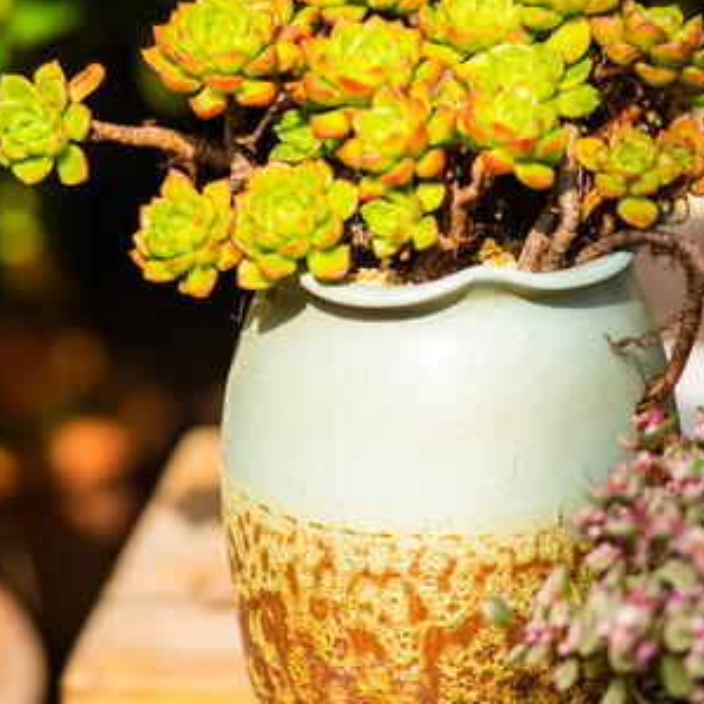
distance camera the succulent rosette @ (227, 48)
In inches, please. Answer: 22.6 inches.
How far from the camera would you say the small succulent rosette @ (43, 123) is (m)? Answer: 0.580 metres.
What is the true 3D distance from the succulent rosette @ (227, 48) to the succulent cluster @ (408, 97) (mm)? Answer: 49 millimetres.
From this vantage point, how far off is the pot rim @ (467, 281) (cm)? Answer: 57.7 centimetres.
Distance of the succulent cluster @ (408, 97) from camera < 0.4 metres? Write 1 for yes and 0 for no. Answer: 0
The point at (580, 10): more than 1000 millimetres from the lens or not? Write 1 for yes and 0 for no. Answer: 0
